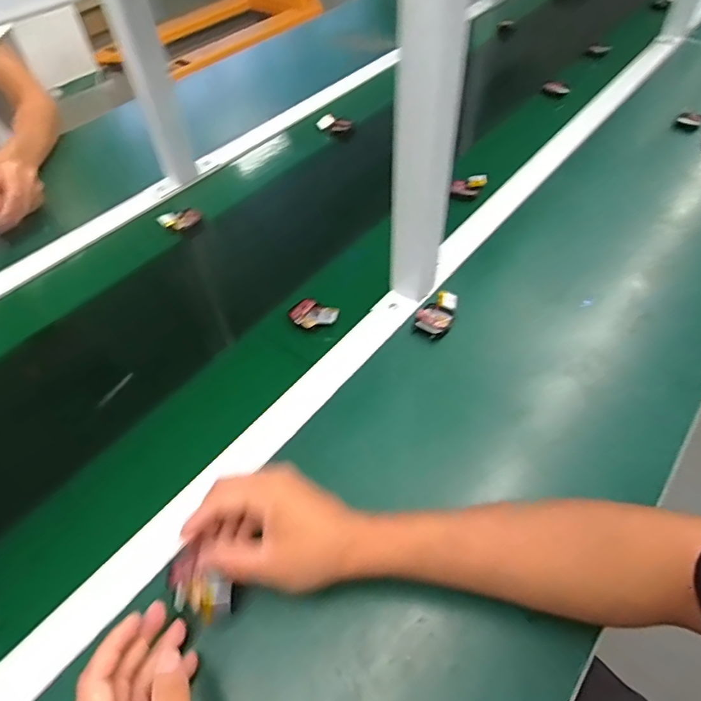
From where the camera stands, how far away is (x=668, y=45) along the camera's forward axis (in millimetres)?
946

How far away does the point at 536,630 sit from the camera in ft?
1.203

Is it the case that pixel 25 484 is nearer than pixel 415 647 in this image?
No

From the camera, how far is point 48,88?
6.897ft

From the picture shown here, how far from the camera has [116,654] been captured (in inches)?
12.27

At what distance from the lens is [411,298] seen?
0.585 m

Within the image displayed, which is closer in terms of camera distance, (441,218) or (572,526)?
(572,526)

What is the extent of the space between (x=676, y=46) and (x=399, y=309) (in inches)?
32.38

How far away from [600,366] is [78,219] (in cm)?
100.0

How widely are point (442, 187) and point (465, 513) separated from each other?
1.011ft

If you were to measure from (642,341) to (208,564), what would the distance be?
1.618ft

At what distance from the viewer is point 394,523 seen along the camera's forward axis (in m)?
0.358

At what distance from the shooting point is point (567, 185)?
0.862m

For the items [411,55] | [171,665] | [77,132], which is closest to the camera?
[171,665]

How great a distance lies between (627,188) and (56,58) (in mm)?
2255

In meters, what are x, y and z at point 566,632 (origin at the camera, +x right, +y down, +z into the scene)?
(0.156, 0.204, 0.362)

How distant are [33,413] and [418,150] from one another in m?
0.684

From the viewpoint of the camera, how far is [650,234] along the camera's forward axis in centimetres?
68.0

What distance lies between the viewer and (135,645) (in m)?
0.323

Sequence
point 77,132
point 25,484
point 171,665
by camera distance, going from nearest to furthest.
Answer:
point 171,665, point 25,484, point 77,132

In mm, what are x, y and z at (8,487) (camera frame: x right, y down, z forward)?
(-473, 190, 689)

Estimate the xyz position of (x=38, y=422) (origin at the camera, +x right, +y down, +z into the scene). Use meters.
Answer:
(-0.478, 0.109, 0.762)
